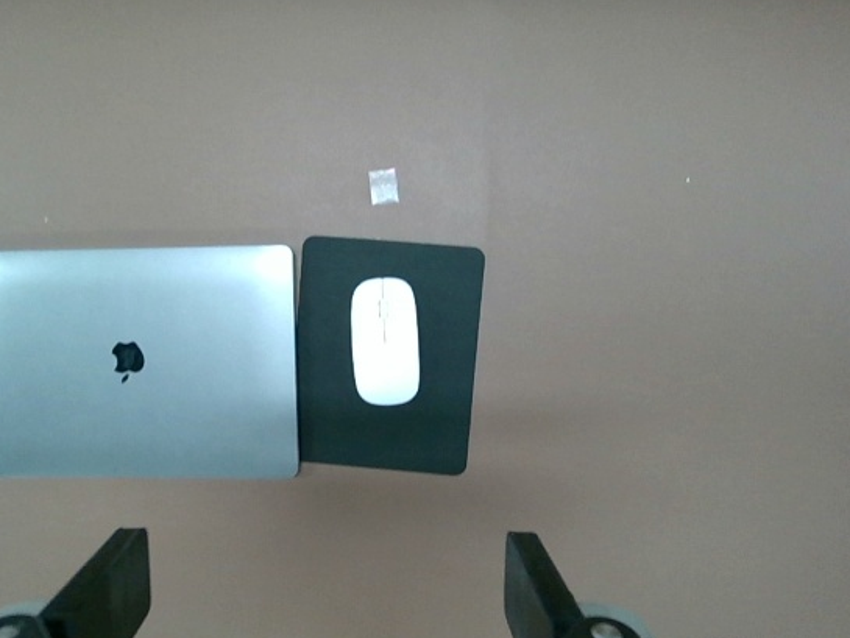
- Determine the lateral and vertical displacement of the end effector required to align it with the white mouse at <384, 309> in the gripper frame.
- 1.0in to the right; 1.4in up
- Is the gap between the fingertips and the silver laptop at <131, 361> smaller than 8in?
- Nope
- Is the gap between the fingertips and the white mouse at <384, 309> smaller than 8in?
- Nope
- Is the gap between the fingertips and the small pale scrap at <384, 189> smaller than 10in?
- Nope
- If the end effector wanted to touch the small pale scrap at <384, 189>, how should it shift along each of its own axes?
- 1.0in to the right; 5.6in up; 15.1in forward
